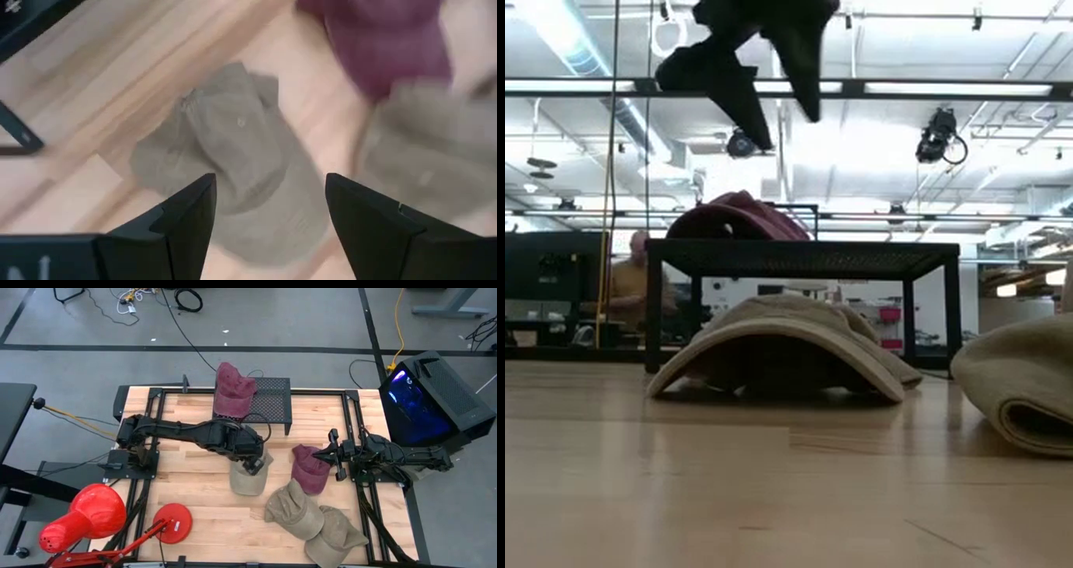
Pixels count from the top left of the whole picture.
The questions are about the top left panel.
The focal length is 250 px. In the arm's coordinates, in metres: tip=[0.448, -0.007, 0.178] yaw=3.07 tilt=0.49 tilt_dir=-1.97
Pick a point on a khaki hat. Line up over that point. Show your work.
Khaki hat: at (234, 156)
Spot straight below the gripper: (239, 178)
Offset right in the picture: about -0.004 m
Offset up in the picture: about 0.020 m
Picture right, in the arm's axes = (cos(yaw), sin(yaw)) = (cos(3.07), sin(3.07)) = (-0.997, 0.072)
Picture up, in the arm's axes = (-sin(yaw), cos(yaw)) = (-0.072, -0.997)
Move = offset right * picture right + offset up * picture up = -0.004 * (-0.997, 0.072) + 0.020 * (-0.072, -0.997) = (0.003, -0.020) m
New position = tip + move = (0.448, -0.007) + (0.003, -0.020) = (0.451, -0.027) m
Distance to move = sqrt(0.003^2 + (-0.020)^2) = 0.02022 m
Lined up to begin with (within 0.02 m)? 0.02022 >= 0.02, so no
